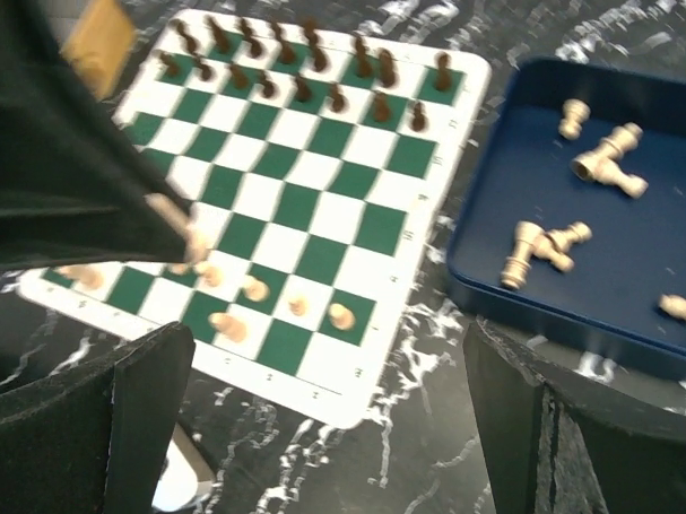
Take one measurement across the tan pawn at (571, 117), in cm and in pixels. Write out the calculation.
Real size ≈ 3.1 cm
Edge pixels: (562, 136), (580, 101)
Size in the image = √((580 − 562)² + (136 − 101)²) = 39 px
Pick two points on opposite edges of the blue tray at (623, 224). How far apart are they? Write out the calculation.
Real size ≈ 19.2 cm
Edge pixels: (594, 350), (659, 77)
Size in the image = √((659 − 594)² + (350 − 77)²) = 281 px
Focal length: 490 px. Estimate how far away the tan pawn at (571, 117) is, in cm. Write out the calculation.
Depth = focal length × real size ÷ size in the image = 490 × 3.1 ÷ 39 = 38.9 cm
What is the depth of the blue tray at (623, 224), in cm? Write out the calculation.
Depth = focal length × real size ÷ size in the image = 490 × 19.2 ÷ 281 = 33.5 cm
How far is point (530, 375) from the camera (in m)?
0.10
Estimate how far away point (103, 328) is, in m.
0.41
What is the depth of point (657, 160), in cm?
36.6
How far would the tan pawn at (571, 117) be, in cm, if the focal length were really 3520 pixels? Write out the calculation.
Depth = focal length × real size ÷ size in the image = 3520 × 3.1 ÷ 39 = 279.8 cm
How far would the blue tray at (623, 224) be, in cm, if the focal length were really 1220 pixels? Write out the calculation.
Depth = focal length × real size ÷ size in the image = 1220 × 19.2 ÷ 281 = 83.4 cm
